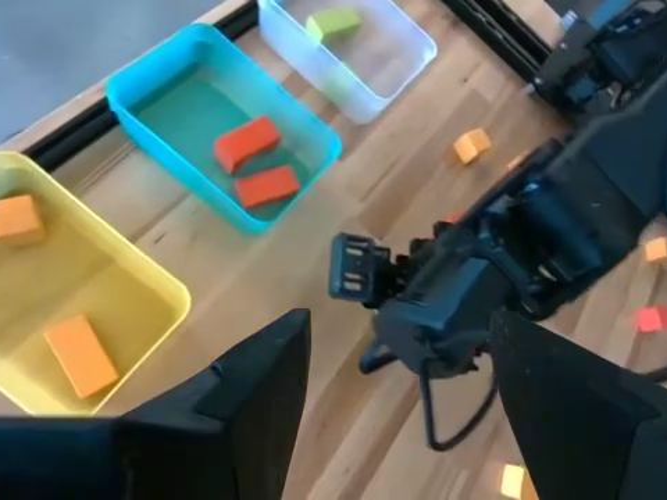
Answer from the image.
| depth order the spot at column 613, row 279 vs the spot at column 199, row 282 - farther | spot at column 613, row 279 |
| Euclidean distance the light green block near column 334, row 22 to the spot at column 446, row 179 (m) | 0.233 |
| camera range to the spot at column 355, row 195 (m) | 0.510 |
